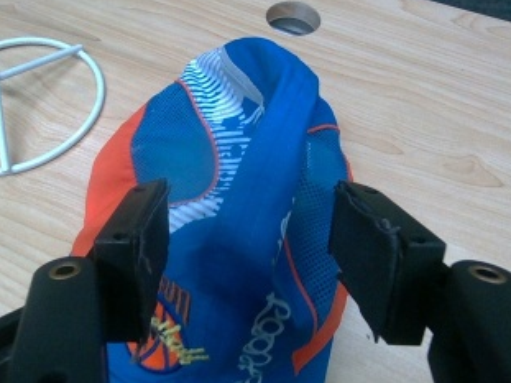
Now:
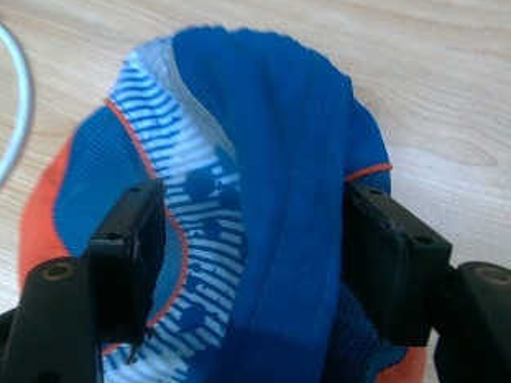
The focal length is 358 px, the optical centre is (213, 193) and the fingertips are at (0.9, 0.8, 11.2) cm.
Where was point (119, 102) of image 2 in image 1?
[185, 80]
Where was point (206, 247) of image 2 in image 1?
[231, 162]
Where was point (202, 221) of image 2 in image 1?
[231, 144]
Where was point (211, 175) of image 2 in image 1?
[237, 120]
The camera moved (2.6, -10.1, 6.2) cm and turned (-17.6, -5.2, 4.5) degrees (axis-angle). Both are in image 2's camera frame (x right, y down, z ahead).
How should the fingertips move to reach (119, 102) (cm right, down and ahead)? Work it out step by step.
Same point in image 1: (185, 80)
Lens distortion: small
Corrected for the turn = (185, 80) rotated by (17.6, 5.2, -4.5) degrees = (201, -56)
Parallax in y = -56 - 102 = -158 px
Pixels from centre = -56 - 193 = -249 px
Depth = (focal length · move down - pixels from centre · move ahead) / parallax = (358 · (-10.1) - (-249) · 6.2) / (-158) = (-3615.8 - (-1543.8)) / (-158) = -2072 / (-158) = 13.1 cm
Right of the camera = (x - centre x) · depth / focal length = (119 - 213) · 13.1 / 358 = -3.4 cm
Down from the camera = (y - centre y) · depth / focal length = (102 - 193) · 13.1 / 358 = -3.3 cm
From the fingertips = (right, down, depth) - fingertips = (-3.4, -3.3, 13.1) - (0.9, 0.8, 11.2) = (-4.3, -4.1, 1.9) cm
Between the fingers? no
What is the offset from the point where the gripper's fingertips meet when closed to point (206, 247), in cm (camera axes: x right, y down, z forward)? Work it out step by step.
Same point in image 1: (231, 162)
Lens distortion: small
Corrected for the turn = (231, 162) rotated by (17.6, 5.2, -4.5) degrees = (259, 41)
Parallax in y = 41 - 247 = -206 px
Pixels from centre = 41 - 193 = -152 px
Depth = (focal length · move down - pixels from centre · move ahead) / parallax = (358 · (-10.1) - (-152) · 6.2) / (-206) = (-3615.8 - (-942.4)) / (-206) = -2673.4 / (-206) = 13.0 cm
Right of the camera = (x - centre x) · depth / focal length = (206 - 213) · 13.0 / 358 = -0.3 cm
Down from the camera = (y - centre y) · depth / focal length = (247 - 193) · 13.0 / 358 = 2.0 cm
From the fingertips = (right, down, depth) - fingertips = (-0.3, 2.0, 13.0) - (0.9, 0.8, 11.2) = (-1.2, 1.2, 1.8) cm
Between the fingers? maybe
